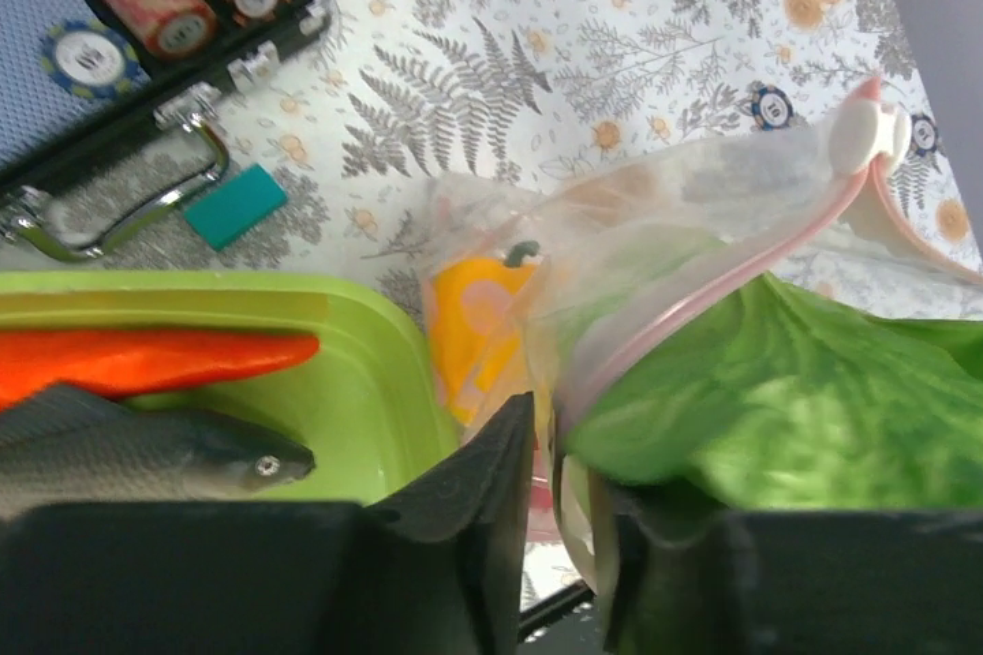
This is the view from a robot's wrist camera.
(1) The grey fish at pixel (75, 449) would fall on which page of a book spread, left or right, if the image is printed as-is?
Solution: left
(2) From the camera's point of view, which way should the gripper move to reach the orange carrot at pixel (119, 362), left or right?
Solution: left
